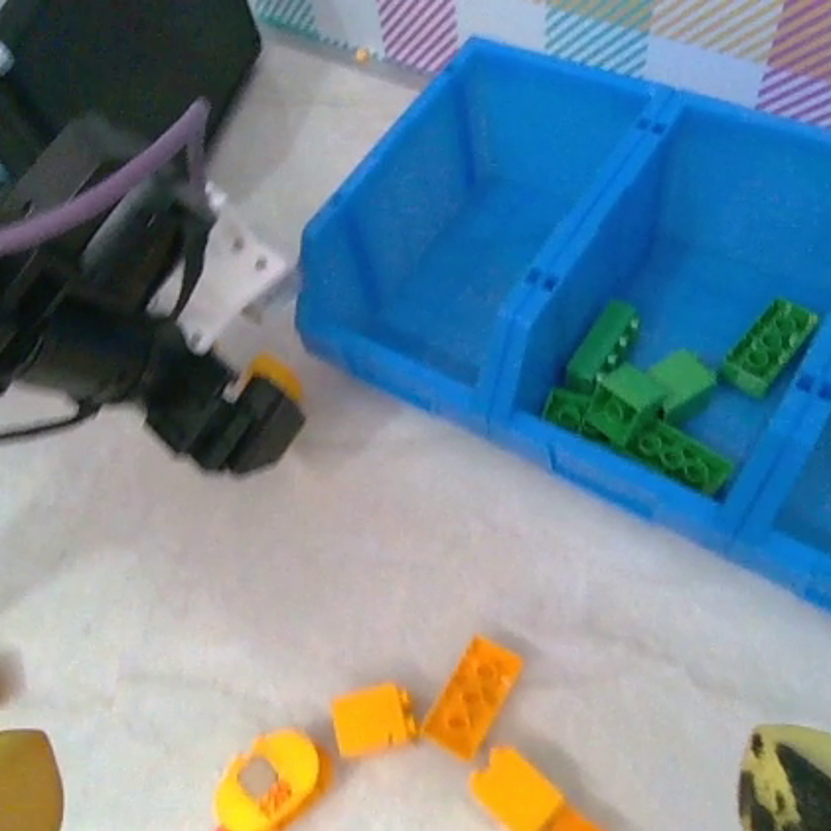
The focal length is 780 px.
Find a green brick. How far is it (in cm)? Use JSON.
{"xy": [681, 374], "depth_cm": 48.1}
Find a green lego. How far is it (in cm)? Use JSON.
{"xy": [782, 330], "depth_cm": 49.9}
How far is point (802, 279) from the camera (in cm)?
51.6
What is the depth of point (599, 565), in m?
0.47
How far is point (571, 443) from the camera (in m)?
0.45
